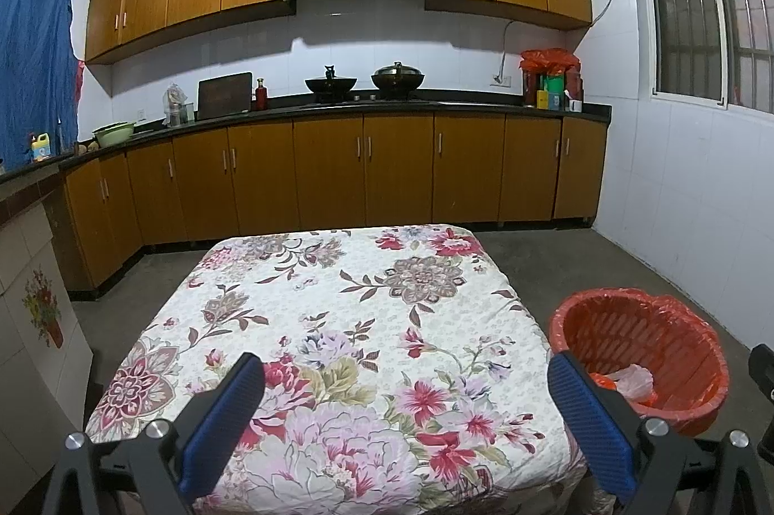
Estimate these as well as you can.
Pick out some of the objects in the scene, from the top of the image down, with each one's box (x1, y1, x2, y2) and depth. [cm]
1. red plastic bag: [520, 48, 581, 76]; 193.4 cm
2. black wok: [305, 66, 357, 97]; 173.9 cm
3. black wok: [372, 73, 424, 97]; 178.9 cm
4. white plastic bag: [163, 83, 188, 126]; 170.3 cm
5. yellow bottle: [536, 90, 549, 110]; 203.1 cm
6. red plastic basket: [549, 288, 729, 436]; 49.5 cm
7. white plastic bag: [606, 364, 653, 402]; 39.7 cm

